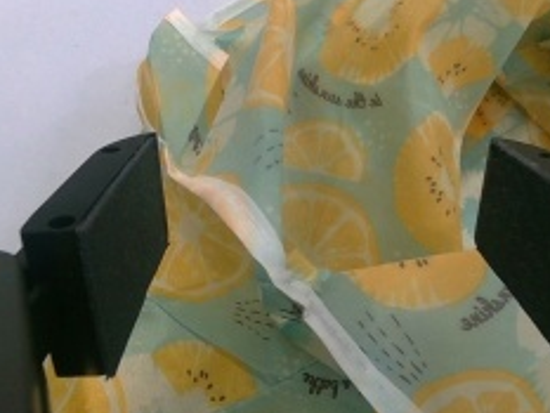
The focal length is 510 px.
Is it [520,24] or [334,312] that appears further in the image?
[520,24]

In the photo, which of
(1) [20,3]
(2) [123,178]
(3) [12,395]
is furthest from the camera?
(1) [20,3]

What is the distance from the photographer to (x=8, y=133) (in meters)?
0.212

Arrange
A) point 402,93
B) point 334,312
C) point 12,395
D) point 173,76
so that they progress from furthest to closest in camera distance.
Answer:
point 173,76 → point 402,93 → point 334,312 → point 12,395

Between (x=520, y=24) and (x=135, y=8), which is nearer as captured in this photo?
(x=520, y=24)

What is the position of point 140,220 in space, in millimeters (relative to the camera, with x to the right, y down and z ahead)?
(-25, 3, 95)

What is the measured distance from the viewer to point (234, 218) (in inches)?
4.45

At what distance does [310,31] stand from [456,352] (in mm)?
109

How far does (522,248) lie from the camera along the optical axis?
93 millimetres

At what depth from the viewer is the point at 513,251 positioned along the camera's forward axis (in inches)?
3.80

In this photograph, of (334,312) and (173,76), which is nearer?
(334,312)

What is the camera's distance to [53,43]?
236 mm

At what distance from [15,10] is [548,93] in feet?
0.835

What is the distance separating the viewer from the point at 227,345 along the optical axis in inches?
6.32

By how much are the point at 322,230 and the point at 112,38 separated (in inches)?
5.73

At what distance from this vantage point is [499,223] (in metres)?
0.101

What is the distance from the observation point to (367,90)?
160mm

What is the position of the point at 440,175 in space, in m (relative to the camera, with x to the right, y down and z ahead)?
(0.052, -0.010, 0.158)

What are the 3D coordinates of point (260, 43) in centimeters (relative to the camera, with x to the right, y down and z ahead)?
(-0.4, -4.8, 14.8)

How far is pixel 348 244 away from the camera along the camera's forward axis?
17.0 centimetres

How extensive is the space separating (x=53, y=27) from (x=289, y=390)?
197mm

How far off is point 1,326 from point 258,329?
109 mm
